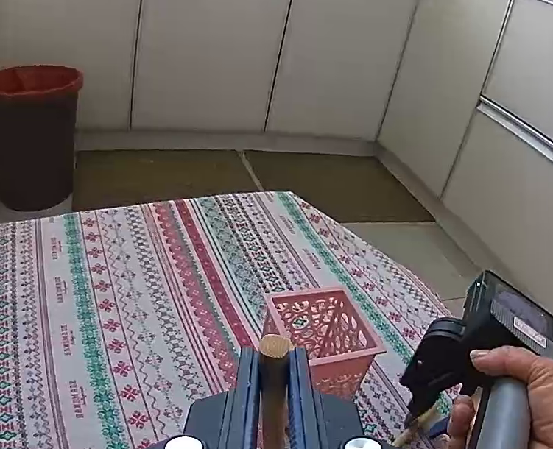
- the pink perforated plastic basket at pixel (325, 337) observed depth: 16.1 in.
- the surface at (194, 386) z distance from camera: 15.3 in.
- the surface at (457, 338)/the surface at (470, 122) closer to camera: The surface at (457, 338).
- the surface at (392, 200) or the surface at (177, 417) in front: The surface at (177, 417).
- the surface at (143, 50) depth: 43.7 in.
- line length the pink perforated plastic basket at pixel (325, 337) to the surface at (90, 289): 10.0 in.
